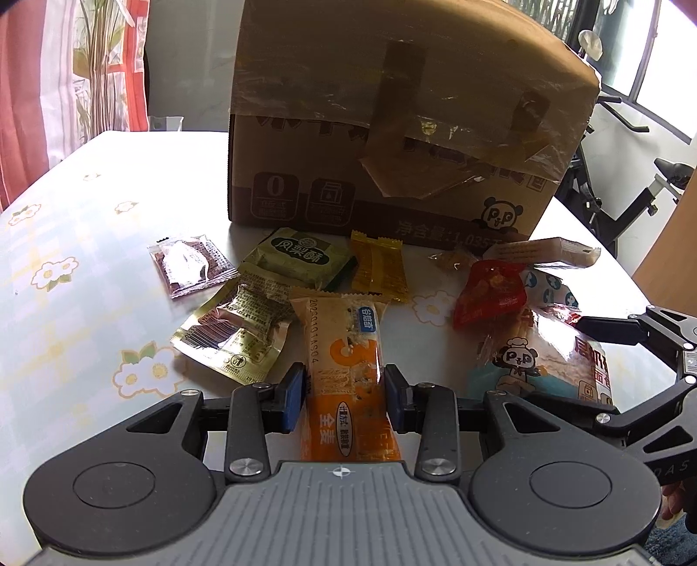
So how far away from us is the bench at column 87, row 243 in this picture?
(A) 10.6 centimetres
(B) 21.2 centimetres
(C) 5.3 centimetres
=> (B) 21.2 centimetres
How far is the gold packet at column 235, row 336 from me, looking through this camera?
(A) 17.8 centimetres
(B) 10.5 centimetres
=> (A) 17.8 centimetres
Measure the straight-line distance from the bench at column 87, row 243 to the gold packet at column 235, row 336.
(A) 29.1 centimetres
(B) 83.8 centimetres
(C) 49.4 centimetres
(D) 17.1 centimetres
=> (D) 17.1 centimetres
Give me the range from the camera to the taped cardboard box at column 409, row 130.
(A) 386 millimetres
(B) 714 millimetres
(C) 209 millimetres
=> (C) 209 millimetres
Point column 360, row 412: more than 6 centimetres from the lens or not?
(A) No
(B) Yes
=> (B) Yes
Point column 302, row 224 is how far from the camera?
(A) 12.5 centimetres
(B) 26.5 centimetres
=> (B) 26.5 centimetres
